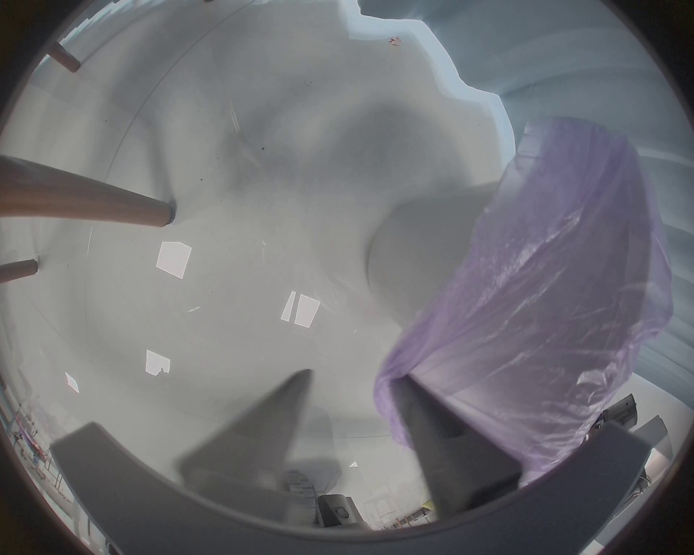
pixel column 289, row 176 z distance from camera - 19.7 centimeters
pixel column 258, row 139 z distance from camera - 17.5 centimeters
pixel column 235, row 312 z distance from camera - 21.4 centimeters
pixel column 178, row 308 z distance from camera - 18.9 centimeters
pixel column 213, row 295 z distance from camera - 20.1 centimeters
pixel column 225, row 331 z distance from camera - 21.4 centimeters
